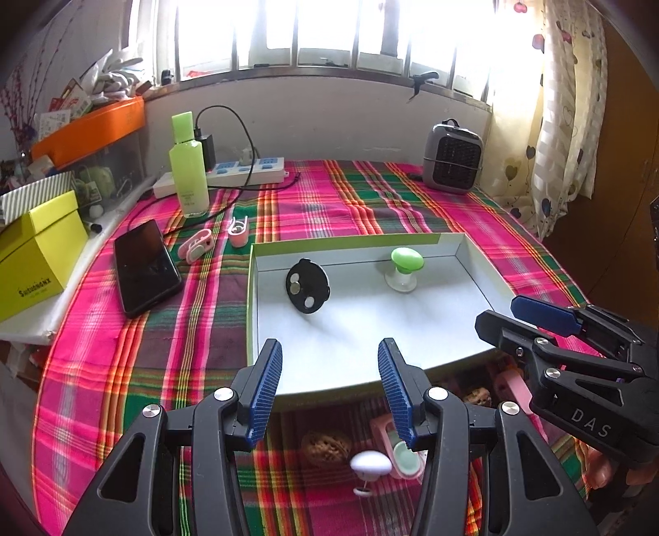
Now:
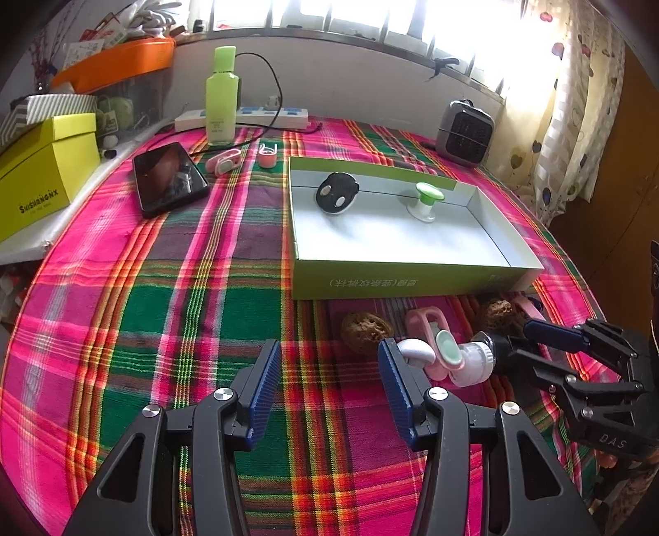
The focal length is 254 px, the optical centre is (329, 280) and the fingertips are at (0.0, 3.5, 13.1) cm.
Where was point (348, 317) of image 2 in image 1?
[306, 437]
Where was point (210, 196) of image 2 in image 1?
[184, 290]
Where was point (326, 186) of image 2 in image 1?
[295, 277]
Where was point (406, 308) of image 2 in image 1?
[373, 409]
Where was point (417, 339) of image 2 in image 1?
[375, 450]
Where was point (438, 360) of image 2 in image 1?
[395, 471]
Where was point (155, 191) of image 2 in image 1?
[134, 288]
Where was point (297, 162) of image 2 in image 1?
[263, 247]
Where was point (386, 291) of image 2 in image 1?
[349, 400]
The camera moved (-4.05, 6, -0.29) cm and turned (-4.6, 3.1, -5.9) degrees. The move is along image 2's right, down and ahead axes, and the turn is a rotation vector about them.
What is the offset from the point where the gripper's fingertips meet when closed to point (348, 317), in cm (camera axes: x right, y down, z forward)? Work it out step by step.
Match in image 1: (306, 437)
Lens distortion: too large to triangulate
Estimated depth: about 14.0 cm
Right of the camera = (x - centre x) * depth / focal length = (348 - 329) * 14.0 / 254 = 1.0 cm
Down from the camera = (y - centre y) * depth / focal length = (317 - 280) * 14.0 / 254 = 2.0 cm
Offset = (right, down, depth) - fingertips = (1.0, 2.0, 14.0) - (0.0, 3.5, 13.1) = (1.0, -1.5, 0.9) cm
Between the fingers? maybe
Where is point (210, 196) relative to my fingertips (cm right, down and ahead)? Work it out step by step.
Match in image 1: (184, 290)
Lens distortion: too large to triangulate
Estimated depth: about 22.1 cm
Right of the camera: about -11.7 cm
Down from the camera: about -8.3 cm
Offset = (right, down, depth) - fingertips = (-11.7, -8.3, 22.1) - (0.0, 3.5, 13.1) = (-11.7, -11.8, 9.0) cm
Between the fingers? no
